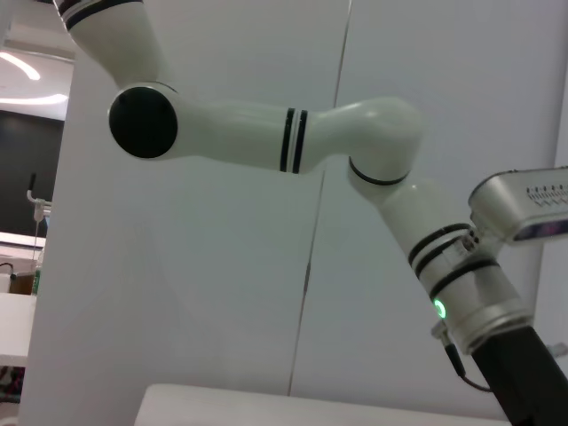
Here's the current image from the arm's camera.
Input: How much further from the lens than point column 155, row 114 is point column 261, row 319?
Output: 39.5 cm
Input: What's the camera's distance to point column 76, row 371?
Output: 77.5 cm
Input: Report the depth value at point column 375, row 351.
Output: 84.7 cm
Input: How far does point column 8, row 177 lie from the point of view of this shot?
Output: 480.5 cm
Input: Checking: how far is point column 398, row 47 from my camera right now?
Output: 82.8 cm
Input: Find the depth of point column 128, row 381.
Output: 78.8 cm
